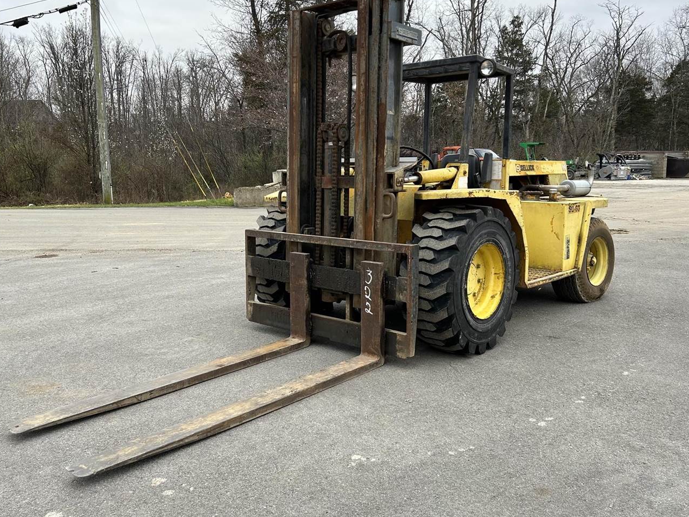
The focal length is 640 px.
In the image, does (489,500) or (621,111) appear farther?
(621,111)

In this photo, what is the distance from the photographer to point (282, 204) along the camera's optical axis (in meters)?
6.19

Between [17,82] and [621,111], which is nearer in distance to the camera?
[17,82]

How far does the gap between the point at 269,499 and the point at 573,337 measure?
13.0 ft

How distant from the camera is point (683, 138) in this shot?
62889 millimetres

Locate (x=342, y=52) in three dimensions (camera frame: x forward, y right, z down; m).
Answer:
(5.47, -0.02, -1.78)

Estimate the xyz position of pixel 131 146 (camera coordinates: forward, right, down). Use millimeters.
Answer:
(33262, -11296, -5928)

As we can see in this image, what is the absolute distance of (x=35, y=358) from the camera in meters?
5.30

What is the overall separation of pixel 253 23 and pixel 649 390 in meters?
30.2

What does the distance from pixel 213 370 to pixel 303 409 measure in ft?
2.94

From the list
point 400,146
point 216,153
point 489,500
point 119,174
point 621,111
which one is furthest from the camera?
point 621,111

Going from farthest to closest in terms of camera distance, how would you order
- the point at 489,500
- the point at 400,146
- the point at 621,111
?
the point at 621,111, the point at 400,146, the point at 489,500

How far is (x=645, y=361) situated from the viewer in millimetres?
5411

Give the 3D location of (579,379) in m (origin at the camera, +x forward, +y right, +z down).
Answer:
(4.92, 1.78, 0.92)

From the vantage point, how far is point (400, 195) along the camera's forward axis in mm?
5510

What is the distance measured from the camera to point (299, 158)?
5556 millimetres

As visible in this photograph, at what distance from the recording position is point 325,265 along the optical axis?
5.52 metres

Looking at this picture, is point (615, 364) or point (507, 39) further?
point (507, 39)

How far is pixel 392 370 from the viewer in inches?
196

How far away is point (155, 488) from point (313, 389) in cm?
145

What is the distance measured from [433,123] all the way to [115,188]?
18.1 metres

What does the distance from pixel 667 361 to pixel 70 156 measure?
2732 centimetres

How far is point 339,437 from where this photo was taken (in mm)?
3797
